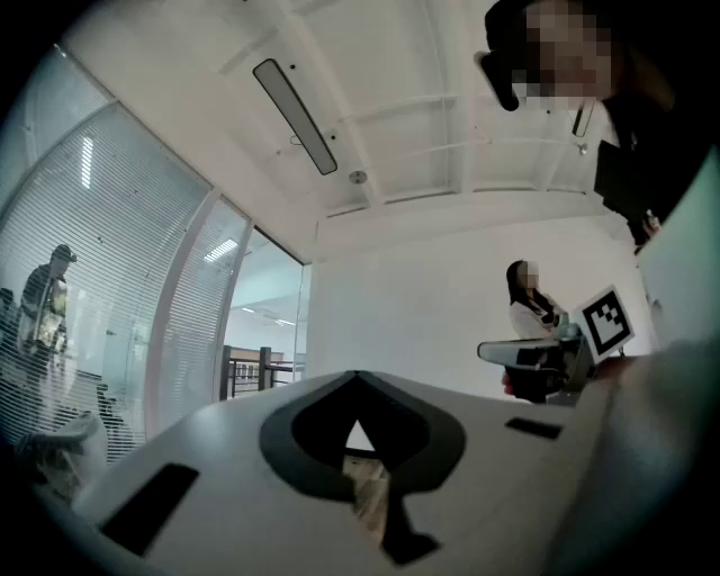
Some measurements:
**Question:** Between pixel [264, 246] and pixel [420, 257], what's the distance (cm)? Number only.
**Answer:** 337.1

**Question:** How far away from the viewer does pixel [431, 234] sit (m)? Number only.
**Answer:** 2.169

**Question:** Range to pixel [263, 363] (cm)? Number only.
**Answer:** 238.8

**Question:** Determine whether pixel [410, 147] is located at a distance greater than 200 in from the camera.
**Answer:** no

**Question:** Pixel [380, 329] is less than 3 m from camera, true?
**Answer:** yes

